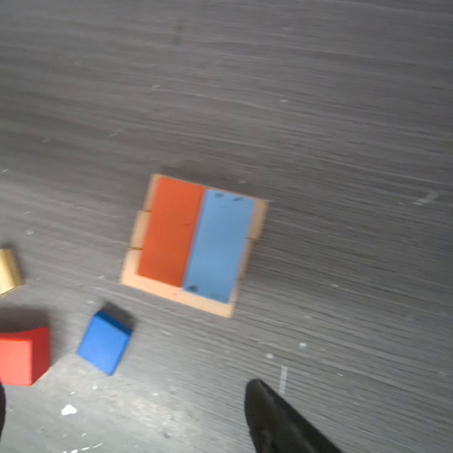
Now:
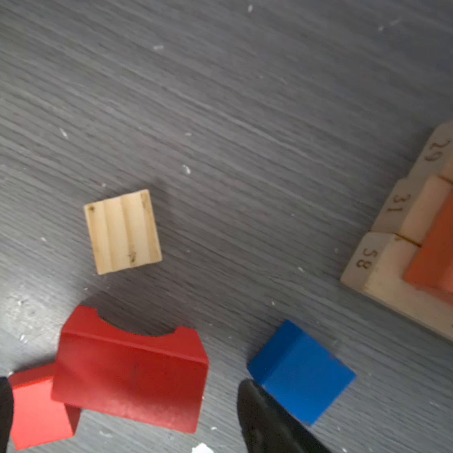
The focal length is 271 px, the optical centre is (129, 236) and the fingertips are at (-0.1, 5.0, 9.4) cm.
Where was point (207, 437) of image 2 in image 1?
[70, 400]
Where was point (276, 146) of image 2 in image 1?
[73, 209]
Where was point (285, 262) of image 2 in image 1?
[91, 275]
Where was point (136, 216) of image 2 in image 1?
out of view
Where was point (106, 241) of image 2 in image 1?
out of view
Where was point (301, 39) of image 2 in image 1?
[73, 149]
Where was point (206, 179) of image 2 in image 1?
[40, 235]
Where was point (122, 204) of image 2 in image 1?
out of view
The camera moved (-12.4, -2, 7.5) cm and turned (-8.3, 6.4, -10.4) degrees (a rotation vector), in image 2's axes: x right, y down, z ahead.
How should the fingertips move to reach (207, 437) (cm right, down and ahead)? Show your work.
Same point in image 1: (70, 400)
Lens distortion: small
Without the rotation = (70, 400) rotated by (8.3, -6.4, 10.4) degrees = (18, 340)
Shift in x = 18 - 207 = -189 px
Pixels from centre = 18 - 129 = -111 px
Depth = (focal length * move right - pixels from centre * move ahead) / shift = (271 * (-12.4) - (-111) * 7.5) / (-189) = (-3360.4 - (-832.5)) / (-189) = -2527.9 / (-189) = 13.4 cm
Right of the camera ~ 3.9 cm
Down from the camera ~ 9.4 cm
From the fingertips = (right, down, depth) - fingertips = (3.9, 9.4, 13.4) - (-0.1, 5.0, 9.4) = (4.0, 4.4, 4.0) cm
Between the fingers? no
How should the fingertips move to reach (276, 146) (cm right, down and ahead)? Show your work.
Same point in image 1: (73, 209)
Lens distortion: small
Without the rotation = (73, 209) rotated by (8.3, -6.4, 10.4) degrees = (48, 154)
Shift in x = 48 - 276 = -228 px
Pixels from centre = 48 - 129 = -81 px
Depth = (focal length * move right - pixels from centre * move ahead) / shift = (271 * (-12.4) - (-81) * 7.5) / (-228) = (-3360.4 - (-607.5)) / (-228) = -2752.9 / (-228) = 12.1 cm
Right of the camera ~ 6.6 cm
Down from the camera ~ -3.8 cm
From the fingertips = (right, down, depth) - fingertips = (6.6, -3.8, 12.1) - (-0.1, 5.0, 9.4) = (6.7, -8.8, 2.7) cm
Between the fingers? no
